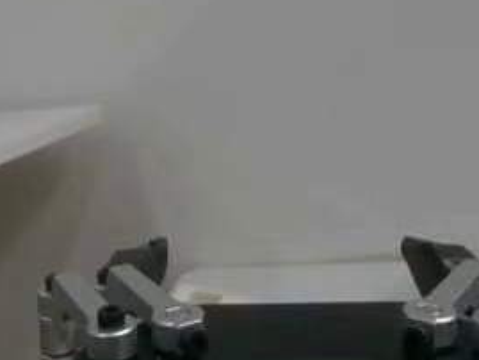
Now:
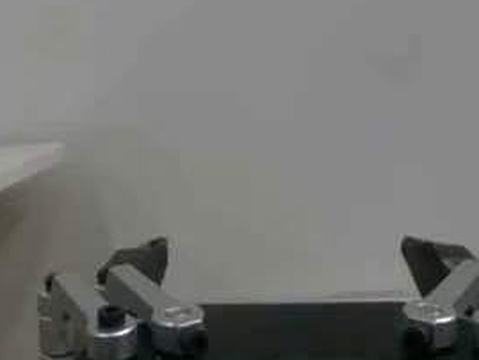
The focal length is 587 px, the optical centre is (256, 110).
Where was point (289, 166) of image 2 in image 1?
[326, 127]
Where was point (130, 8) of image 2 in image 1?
out of view
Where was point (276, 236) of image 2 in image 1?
[314, 197]
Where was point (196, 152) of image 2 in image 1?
[233, 113]
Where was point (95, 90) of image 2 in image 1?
[131, 51]
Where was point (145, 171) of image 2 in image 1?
[181, 133]
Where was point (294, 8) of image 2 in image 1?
out of view
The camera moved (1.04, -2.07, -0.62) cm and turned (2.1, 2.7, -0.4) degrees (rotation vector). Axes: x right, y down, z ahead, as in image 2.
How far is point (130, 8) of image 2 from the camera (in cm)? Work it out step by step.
Match in image 1: out of view, so can't triangulate
Estimated depth ≈ 66.4 cm
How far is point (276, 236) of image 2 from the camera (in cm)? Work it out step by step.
Match in image 1: (314, 197)
Lens distortion: small
Corrected for the turn = (314, 197) rotated by (-2.1, -2.7, 0.4) degrees = (286, 219)
Disparity in y = 219 - 236 = -17 px
Pixels from centre = 219 - 110 = 109 px
Depth = (focal length * move down - pixels from centre * move ahead) / disparity = (587 * (-2.07) - 109 * (-0.62)) / (-17) = (-1215.09 - (-67.58)) / (-17) = -1147.51 / (-17) = 67.5 cm
